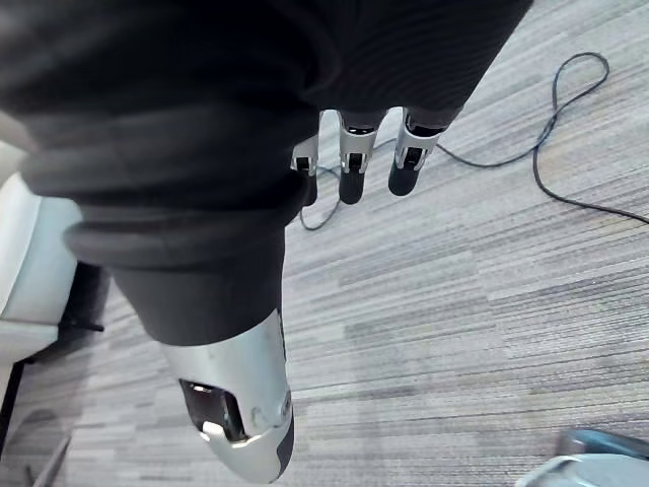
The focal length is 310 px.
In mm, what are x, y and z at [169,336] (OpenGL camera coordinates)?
(-30, -17, -63)

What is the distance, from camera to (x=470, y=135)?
65.3cm

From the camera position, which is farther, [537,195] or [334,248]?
[334,248]

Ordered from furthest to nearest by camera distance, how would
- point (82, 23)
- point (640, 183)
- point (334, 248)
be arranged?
1. point (334, 248)
2. point (640, 183)
3. point (82, 23)

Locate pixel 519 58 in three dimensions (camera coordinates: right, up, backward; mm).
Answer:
(435, 418, -649)

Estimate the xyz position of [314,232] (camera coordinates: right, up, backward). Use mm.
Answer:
(-3, 56, -783)

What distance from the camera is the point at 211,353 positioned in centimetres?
6.5

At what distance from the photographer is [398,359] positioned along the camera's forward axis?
56.6cm

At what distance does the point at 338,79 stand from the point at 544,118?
27.89 inches

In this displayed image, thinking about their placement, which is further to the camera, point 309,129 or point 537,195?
point 537,195

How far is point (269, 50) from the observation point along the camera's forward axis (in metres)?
0.044

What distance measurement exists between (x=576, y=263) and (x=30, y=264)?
5.249ft

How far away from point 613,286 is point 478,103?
17.47 inches

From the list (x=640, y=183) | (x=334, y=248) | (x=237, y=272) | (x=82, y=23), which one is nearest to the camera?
(x=82, y=23)

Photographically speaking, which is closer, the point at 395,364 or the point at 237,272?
the point at 237,272

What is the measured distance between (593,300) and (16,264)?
1607mm

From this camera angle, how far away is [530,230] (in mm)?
526

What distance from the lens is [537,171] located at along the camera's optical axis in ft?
1.810

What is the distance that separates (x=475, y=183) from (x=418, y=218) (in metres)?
0.125

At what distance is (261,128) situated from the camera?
0.051 metres

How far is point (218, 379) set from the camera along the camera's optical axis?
68mm

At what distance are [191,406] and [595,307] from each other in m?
0.584

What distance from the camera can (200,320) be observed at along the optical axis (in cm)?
6.1
